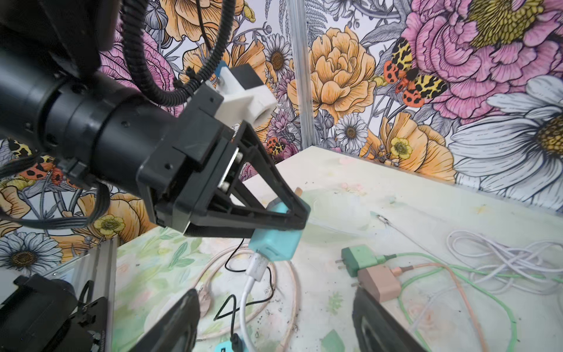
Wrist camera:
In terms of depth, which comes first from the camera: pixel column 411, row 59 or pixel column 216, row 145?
pixel column 216, row 145
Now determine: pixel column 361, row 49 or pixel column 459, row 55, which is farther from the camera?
pixel column 361, row 49
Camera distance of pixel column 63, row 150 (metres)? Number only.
0.102
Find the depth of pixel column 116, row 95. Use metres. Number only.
0.111
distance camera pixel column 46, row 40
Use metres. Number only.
0.090
